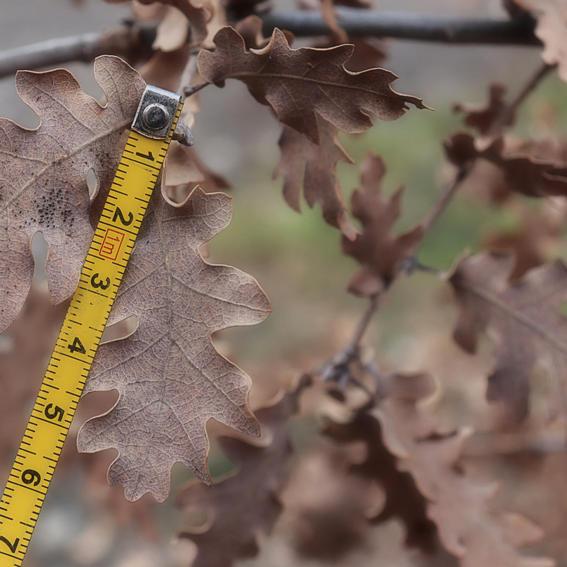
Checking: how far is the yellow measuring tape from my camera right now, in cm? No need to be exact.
~16 centimeters
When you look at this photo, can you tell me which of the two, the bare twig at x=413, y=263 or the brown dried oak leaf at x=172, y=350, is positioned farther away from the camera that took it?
The bare twig
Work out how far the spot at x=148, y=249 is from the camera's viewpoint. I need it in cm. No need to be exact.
~16 centimeters
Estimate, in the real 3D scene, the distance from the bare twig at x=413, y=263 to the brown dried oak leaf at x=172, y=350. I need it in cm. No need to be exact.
~7 centimeters
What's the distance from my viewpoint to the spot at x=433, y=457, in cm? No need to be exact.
~20 centimeters
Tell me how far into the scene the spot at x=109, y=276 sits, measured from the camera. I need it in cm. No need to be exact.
~16 centimeters
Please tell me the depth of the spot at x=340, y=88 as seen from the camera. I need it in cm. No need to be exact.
~16 centimeters
